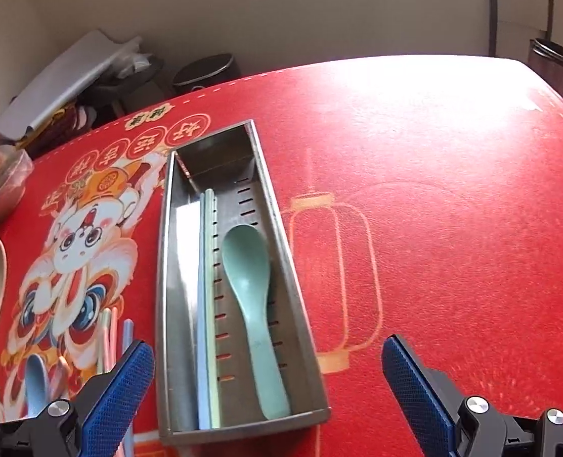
Between the spot at (381, 292) and the spot at (408, 211), what's closest to the camera?
The spot at (381, 292)
Between the spot at (25, 125) and the spot at (106, 377), what's closest to the camera?
The spot at (106, 377)
Between the spot at (198, 365) and the spot at (121, 290), what's closest to the camera?
The spot at (198, 365)
Tell me how far into the scene the spot at (209, 152) sits, measured from the camera. No need to be exact.
13 inches
